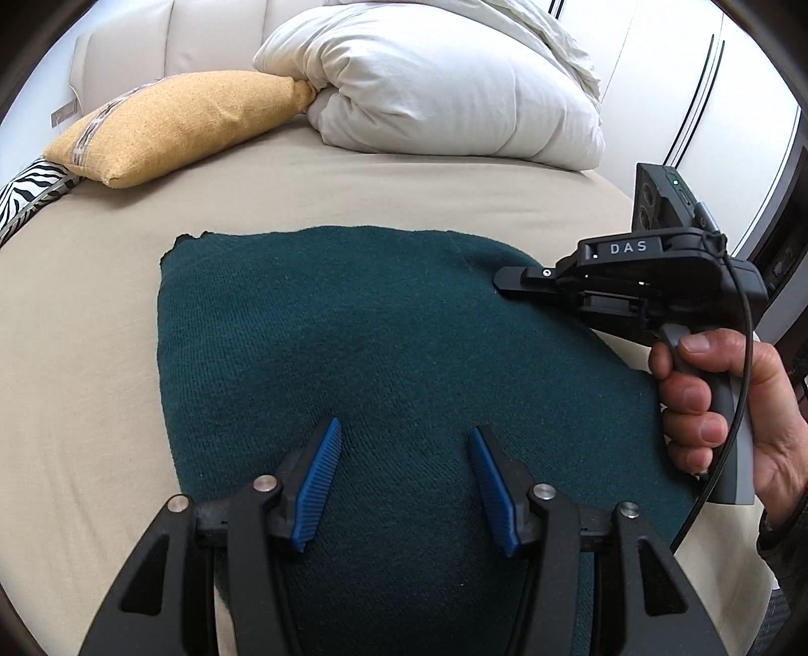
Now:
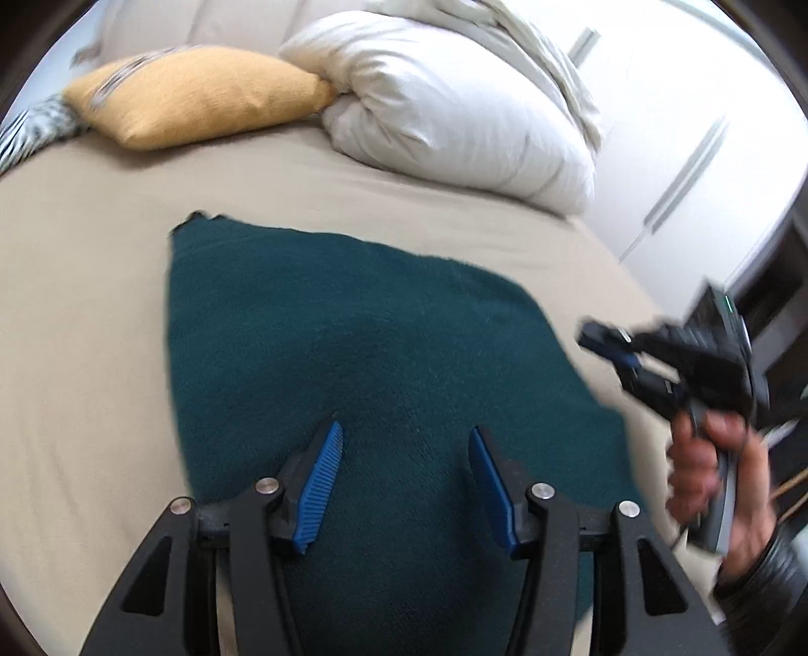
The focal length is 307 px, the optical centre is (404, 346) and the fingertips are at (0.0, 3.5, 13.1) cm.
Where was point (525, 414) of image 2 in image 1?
[543, 387]
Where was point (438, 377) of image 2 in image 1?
[437, 364]
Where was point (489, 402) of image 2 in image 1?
[498, 383]
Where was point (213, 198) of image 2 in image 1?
[200, 217]
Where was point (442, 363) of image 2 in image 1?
[441, 347]
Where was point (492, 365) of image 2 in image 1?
[500, 341]
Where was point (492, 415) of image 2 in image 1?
[502, 396]
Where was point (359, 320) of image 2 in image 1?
[344, 313]
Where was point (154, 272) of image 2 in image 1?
[145, 300]
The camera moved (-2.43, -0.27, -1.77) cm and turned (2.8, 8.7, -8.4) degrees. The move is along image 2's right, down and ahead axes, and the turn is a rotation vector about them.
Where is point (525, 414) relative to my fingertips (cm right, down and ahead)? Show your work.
Match in image 1: (543, 387)
Lens distortion: small
Without the rotation = (543, 387) rotated by (-2.8, -8.7, 8.4) degrees = (483, 416)
Parallax in x = 483 − 525 = -42 px
Pixels from centre = 483 − 404 = 79 px
Depth = (focal length × move right − pixels from centre × move ahead) / parallax = (307 × (-2.43) − 79 × (-1.77)) / (-42) = (-746.01 − (-139.83)) / (-42) = -606.18 / (-42) = 14.4 cm
Right of the camera ≈ 6.1 cm
Down from the camera ≈ 3.4 cm
From the fingertips = (right, down, depth) − fingertips = (6.1, 3.4, 14.4) − (0.0, 3.5, 13.1) = (6.1, -0.1, 1.3) cm
Is that point where the fingertips would close? no
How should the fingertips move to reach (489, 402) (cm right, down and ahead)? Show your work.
Match in image 1: (498, 383)
Lens distortion: small
Without the rotation = (498, 383) rotated by (-2.8, -8.7, 8.4) degrees = (442, 407)
Parallax in x = 442 − 489 = -47 px
Pixels from centre = 442 − 404 = 38 px
Depth = (focal length × move right − pixels from centre × move ahead) / parallax = (307 × (-2.43) − 38 × (-1.77)) / (-47) = (-746.01 − (-67.26)) / (-47) = -678.75 / (-47) = 14.4 cm
Right of the camera ≈ 4.1 cm
Down from the camera ≈ 2.8 cm
From the fingertips = (right, down, depth) − fingertips = (4.1, 2.8, 14.4) − (0.0, 3.5, 13.1) = (4.1, -0.7, 1.3) cm
Is that point where the fingertips would close? maybe
